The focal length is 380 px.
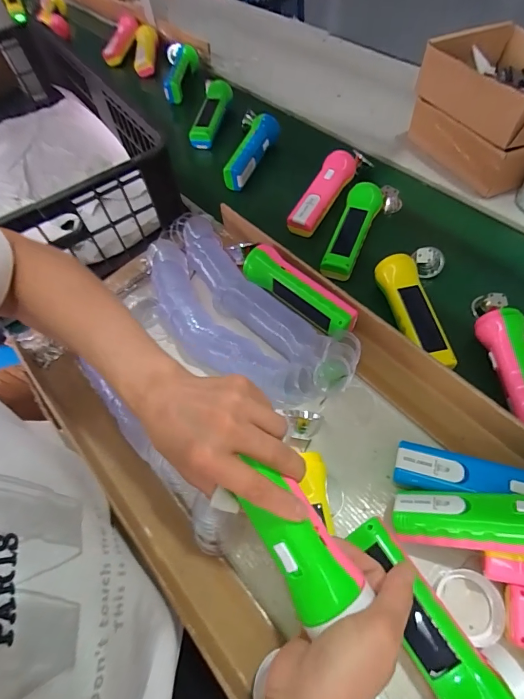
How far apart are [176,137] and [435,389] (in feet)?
2.712

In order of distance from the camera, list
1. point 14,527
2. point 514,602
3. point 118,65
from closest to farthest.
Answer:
point 14,527
point 514,602
point 118,65

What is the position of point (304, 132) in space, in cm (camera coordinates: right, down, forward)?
(8.6, -43.4, 77.4)

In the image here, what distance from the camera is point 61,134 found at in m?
0.787

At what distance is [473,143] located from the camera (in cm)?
58.5

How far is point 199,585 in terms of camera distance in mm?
349

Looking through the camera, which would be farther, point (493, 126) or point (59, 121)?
point (59, 121)

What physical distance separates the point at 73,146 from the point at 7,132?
20.0cm

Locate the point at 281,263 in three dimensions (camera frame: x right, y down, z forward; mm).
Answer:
(25, -108, 485)

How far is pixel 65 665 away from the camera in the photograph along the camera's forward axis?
0.214 metres

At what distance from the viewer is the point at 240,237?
1.861 ft

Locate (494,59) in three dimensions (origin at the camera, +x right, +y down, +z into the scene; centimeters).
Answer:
(39.9, -49.6, 65.5)

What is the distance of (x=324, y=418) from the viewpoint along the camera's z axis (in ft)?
1.395

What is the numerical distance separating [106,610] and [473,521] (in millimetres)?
279

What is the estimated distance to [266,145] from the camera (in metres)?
0.683

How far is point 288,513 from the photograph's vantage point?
0.256m

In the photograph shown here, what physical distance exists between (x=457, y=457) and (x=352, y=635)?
0.192 meters

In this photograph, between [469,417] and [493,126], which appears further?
[493,126]

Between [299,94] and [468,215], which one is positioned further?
[299,94]

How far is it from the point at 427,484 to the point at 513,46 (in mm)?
736

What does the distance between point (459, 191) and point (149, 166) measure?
48.2 cm

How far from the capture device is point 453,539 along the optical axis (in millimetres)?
310

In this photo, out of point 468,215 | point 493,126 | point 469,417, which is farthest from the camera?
point 468,215
